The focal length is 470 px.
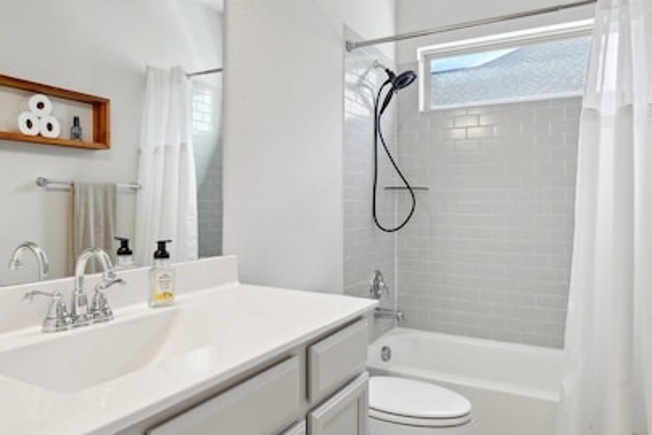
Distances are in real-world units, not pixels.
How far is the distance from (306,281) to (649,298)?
1317 mm

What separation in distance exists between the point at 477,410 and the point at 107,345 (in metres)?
1.78

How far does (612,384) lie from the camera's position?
184 cm

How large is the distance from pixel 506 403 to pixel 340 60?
71.7 inches

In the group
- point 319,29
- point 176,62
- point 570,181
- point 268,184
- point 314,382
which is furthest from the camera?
point 570,181

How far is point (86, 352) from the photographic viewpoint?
3.31 feet

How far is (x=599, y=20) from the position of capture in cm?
197

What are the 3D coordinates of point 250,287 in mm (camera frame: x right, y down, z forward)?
(-252, 230, 1550)

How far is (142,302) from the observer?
4.20 ft

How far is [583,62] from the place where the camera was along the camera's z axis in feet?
8.81

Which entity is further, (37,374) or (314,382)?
(314,382)

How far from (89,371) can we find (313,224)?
4.06 ft

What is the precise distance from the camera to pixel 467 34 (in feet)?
9.50

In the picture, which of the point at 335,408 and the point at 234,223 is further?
the point at 234,223

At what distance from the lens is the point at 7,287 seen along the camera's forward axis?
1.00m

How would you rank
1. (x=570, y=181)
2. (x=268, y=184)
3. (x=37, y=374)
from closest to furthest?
(x=37, y=374)
(x=268, y=184)
(x=570, y=181)

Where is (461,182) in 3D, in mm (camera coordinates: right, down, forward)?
(834, -217, 2925)

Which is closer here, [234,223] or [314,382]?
[314,382]

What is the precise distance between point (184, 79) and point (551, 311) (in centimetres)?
234

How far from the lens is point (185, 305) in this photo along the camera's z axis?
1.27m

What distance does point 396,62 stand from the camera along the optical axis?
10.1 ft

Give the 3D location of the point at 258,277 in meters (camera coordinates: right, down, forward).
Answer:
(-0.26, 0.22, 1.75)

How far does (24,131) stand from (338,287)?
62.9 inches
